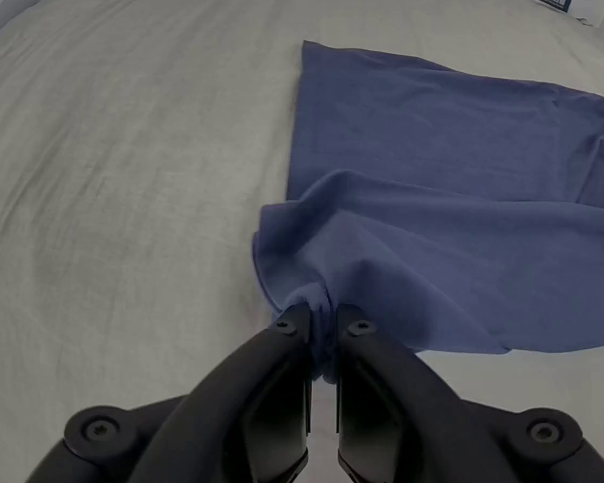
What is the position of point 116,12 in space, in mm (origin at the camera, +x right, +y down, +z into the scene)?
(-350, -383, 374)

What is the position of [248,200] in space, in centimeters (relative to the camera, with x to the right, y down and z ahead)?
(-3.7, -2.8, 21.0)

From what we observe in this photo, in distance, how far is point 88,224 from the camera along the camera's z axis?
197 millimetres

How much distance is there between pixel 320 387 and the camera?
0.517 ft

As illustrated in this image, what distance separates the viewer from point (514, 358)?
15.8 centimetres

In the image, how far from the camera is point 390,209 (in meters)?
0.19

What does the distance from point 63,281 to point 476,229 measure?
29.1cm

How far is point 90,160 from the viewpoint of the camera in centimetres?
22.3

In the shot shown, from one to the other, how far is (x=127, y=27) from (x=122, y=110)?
8.93 inches

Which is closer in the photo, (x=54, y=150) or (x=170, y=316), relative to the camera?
(x=170, y=316)

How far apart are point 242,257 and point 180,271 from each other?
0.135ft

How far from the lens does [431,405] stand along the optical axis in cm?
5.9

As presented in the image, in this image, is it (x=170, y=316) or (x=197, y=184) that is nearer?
(x=170, y=316)

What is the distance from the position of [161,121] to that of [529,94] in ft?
1.35

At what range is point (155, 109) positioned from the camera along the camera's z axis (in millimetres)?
251

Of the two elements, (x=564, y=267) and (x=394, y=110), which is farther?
(x=394, y=110)

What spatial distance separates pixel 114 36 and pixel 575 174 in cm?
61.5

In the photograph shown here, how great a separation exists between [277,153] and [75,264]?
0.17 metres

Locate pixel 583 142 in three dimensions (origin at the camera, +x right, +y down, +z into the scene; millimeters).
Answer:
(324, -95, 238)

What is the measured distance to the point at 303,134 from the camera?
236 mm

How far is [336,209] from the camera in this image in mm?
196
